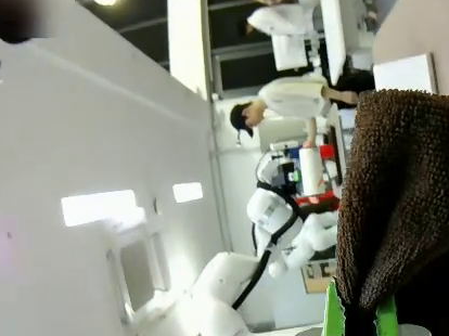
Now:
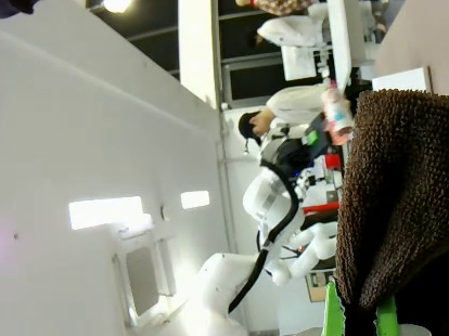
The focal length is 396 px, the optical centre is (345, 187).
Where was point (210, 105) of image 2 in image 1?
[201, 96]
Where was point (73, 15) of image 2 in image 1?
[62, 9]
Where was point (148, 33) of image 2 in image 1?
[137, 24]
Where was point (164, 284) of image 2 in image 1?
[159, 279]
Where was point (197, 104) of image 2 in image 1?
[188, 95]
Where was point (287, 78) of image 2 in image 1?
[279, 68]
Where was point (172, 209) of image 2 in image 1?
[165, 203]
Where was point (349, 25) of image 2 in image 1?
[343, 14]
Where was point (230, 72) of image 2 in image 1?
[220, 62]
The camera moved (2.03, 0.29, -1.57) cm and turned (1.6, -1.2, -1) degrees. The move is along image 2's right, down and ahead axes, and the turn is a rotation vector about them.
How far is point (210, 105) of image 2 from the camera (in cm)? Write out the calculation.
In image 1: (201, 96)
Lens distortion: too large to triangulate
Depth by eye ~ 516.7 cm
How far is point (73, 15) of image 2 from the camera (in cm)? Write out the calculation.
In image 1: (62, 9)
Lens distortion: too large to triangulate
Depth by eye ~ 202.1 cm
